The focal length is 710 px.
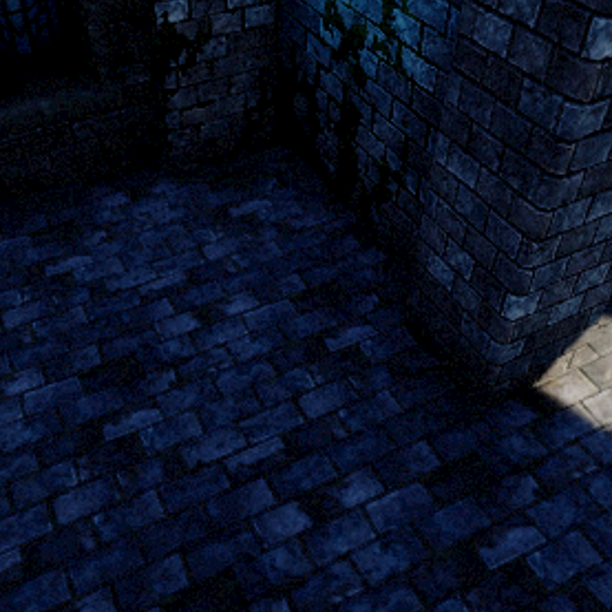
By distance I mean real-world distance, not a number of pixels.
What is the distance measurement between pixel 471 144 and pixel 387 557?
6.91 feet

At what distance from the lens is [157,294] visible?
493 centimetres

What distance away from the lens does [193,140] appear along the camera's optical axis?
5.76m

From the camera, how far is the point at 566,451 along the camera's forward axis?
14.1 feet

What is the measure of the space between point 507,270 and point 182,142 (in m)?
3.08

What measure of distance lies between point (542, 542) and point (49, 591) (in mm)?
2465

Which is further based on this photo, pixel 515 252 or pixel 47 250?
pixel 47 250

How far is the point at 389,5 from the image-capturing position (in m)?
4.22

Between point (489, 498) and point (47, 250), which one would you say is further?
point (47, 250)

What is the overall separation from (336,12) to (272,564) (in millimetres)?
3492

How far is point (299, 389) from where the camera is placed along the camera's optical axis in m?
4.46

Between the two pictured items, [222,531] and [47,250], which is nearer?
[222,531]

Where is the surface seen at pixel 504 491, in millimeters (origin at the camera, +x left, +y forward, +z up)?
(-1022, 4107, -945)

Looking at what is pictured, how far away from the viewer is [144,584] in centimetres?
363

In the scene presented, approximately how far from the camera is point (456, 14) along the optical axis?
3.76 metres

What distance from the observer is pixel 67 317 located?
475 cm

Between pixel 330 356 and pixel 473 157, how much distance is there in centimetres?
163

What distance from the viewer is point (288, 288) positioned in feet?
16.5

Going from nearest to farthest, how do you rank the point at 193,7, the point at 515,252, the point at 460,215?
the point at 515,252, the point at 460,215, the point at 193,7

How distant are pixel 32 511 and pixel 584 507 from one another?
9.54 ft

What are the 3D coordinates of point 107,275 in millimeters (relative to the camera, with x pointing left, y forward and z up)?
(1466, 5037, 243)

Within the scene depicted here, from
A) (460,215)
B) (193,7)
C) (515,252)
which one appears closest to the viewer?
(515,252)

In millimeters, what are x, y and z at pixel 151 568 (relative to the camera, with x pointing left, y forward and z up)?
(797, 3684, -1282)
